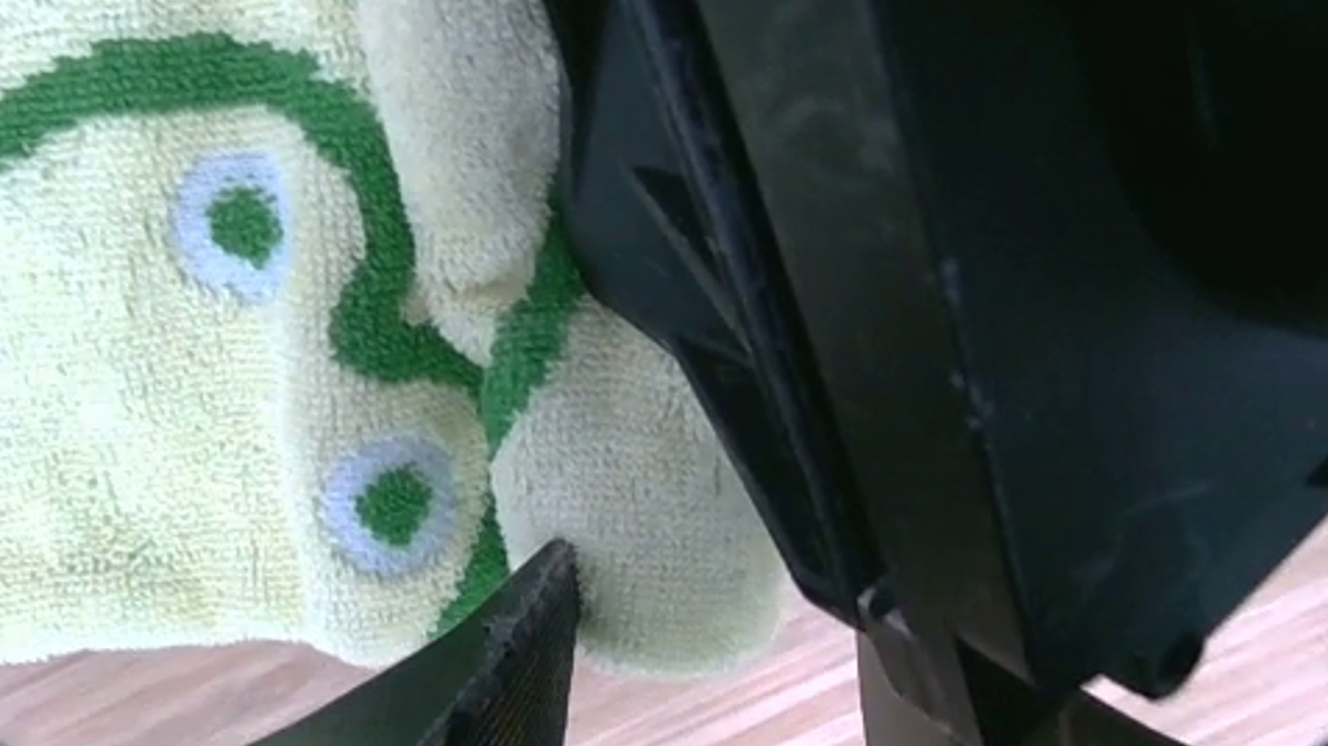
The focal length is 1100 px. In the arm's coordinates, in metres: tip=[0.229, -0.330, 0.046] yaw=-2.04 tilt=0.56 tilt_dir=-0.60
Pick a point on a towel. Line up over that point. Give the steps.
Towel: at (235, 349)
Going straight down, the gripper lands at: (724, 579)
Error right in the picture ~ -0.068 m
Error up in the picture ~ 0.028 m
Picture right, in the arm's axes = (cos(yaw), sin(yaw)) = (cos(-2.04), sin(-2.04)) = (-0.452, -0.892)
Picture up, in the arm's axes = (-sin(yaw), cos(yaw)) = (0.892, -0.452)
Move = error right * picture right + error up * picture up = -0.068 * (-0.452, -0.892) + 0.028 * (0.892, -0.452) = (0.056, 0.048) m
New position = tip + move = (0.229, -0.330) + (0.056, 0.048) = (0.285, -0.282) m
Length of the move = sqrt(0.056**2 + 0.048**2) = 0.074 m
Lined up before the move (within 0.02 m)? 0.074 >= 0.02, so no
